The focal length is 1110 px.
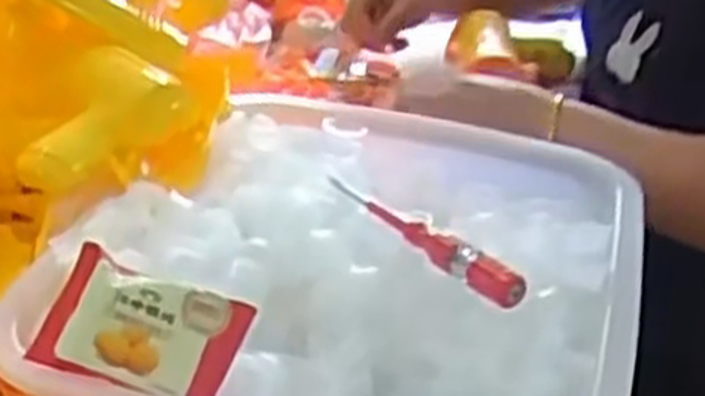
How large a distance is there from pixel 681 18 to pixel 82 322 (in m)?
0.65

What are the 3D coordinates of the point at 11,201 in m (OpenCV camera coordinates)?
(-0.211, 0.001, 0.670)

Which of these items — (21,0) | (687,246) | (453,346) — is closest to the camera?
(453,346)

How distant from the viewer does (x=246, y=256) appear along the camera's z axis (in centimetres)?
56.8

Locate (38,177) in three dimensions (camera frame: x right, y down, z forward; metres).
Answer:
(-0.181, -0.012, 0.625)

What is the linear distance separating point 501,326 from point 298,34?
2.025 ft

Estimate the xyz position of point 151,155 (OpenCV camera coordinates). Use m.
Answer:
(-0.121, -0.026, 0.662)

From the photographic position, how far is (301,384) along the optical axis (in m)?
0.52

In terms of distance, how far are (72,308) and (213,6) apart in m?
0.45

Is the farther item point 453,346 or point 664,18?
point 664,18

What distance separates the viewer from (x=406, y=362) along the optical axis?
1.813 ft

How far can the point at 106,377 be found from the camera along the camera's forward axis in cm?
47.8

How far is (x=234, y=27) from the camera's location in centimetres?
112.6

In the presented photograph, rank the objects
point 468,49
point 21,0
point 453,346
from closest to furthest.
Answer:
1. point 453,346
2. point 21,0
3. point 468,49

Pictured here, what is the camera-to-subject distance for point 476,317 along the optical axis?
568 millimetres

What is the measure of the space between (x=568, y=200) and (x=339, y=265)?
0.21 meters

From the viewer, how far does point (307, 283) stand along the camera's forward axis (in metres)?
0.58

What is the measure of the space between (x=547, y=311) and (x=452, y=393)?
0.266 feet

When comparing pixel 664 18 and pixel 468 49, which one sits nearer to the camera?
pixel 664 18

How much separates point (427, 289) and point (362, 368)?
0.199 feet

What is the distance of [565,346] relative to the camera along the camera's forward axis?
22.76 inches

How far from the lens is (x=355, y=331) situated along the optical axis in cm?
56.5
